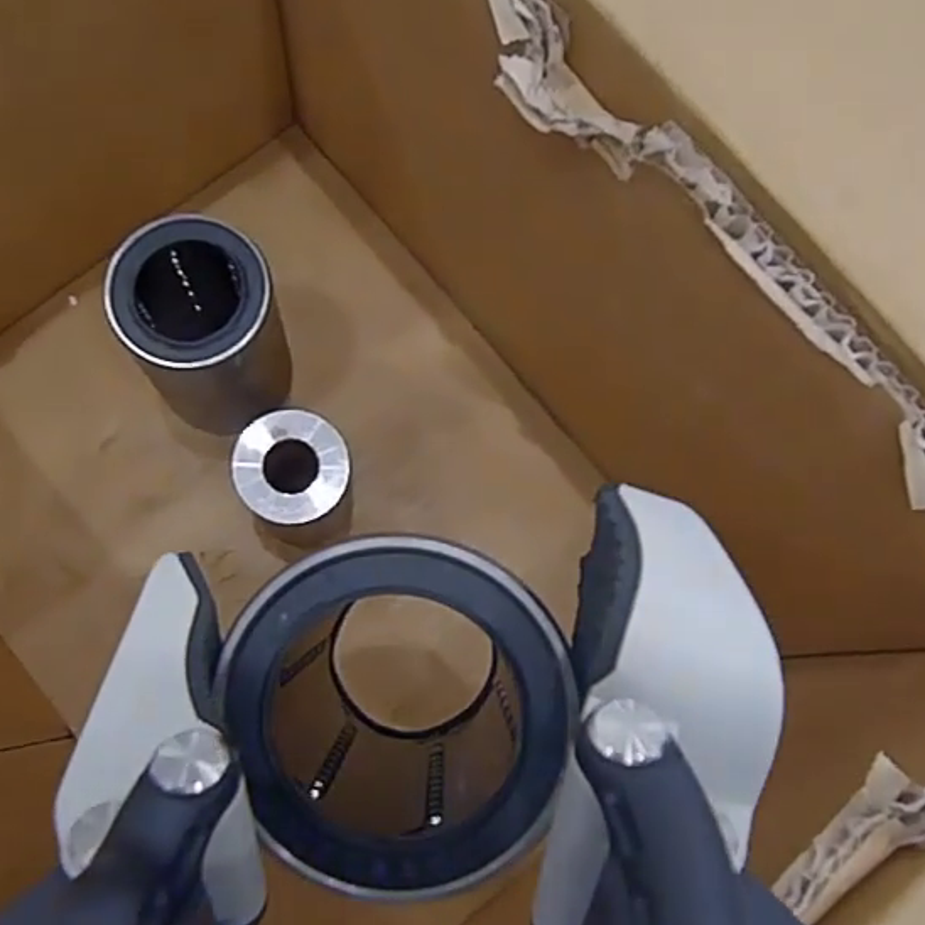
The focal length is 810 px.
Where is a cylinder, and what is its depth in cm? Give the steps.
Location: (189, 291)
Edges: (137, 361), (270, 281)
Size in pixels = √((270 - 137)² + (361 - 281)²) = 155 px
True size ≈ 4.7 cm
Distance = focal length × true size / size in pixels = 810 × 4.7 / 155 = 24.6 cm
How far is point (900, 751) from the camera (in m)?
0.17
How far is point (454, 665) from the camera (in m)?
0.30
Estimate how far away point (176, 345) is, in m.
0.24
